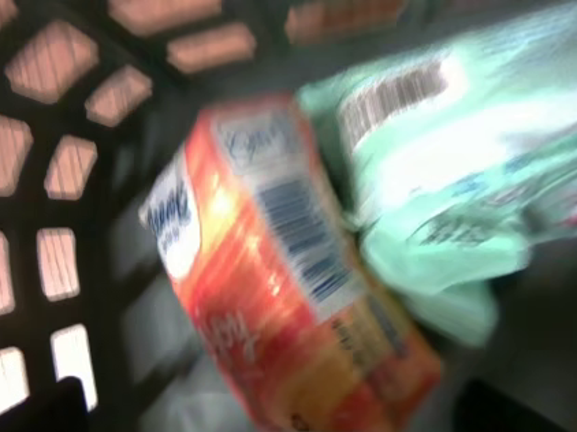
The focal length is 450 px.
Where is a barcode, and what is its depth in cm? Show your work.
Position in the image: (406, 89)
Opposite edges: (342, 129), (440, 65)
Span in pixels = sqrt((440 - 342)**2 + (129 - 65)**2) = 117 px
Actual span ~ 2.5 cm
Depth = focal length * actual span / span in pixels = 450 * 2.5 / 117 = 9.6 cm
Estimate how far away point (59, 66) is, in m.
0.098
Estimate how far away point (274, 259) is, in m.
0.084
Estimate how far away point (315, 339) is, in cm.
8.4
